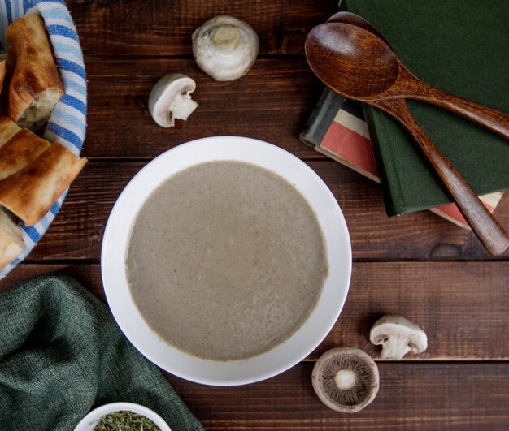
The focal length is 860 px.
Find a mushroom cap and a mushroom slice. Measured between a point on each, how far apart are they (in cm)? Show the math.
Mushroom cap: at (225, 47), depth ≈ 63.2 cm
Mushroom slice: at (345, 379), depth ≈ 68.0 cm
Offset in the image plane ≈ 27.0 cm
Depth offset = 68.0 − 63.2 = 4.8 cm
Distance = √(offset in the image plane² + depth offset²) = √(27.0² + 4.8²) = 27.4 cm
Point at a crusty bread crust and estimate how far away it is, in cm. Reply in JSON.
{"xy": [32, 70], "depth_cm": 58.9}
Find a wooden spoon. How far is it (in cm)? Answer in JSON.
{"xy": [357, 23], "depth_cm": 62.4}
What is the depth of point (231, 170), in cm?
64.5
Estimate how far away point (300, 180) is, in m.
0.635
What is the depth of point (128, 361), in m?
0.685
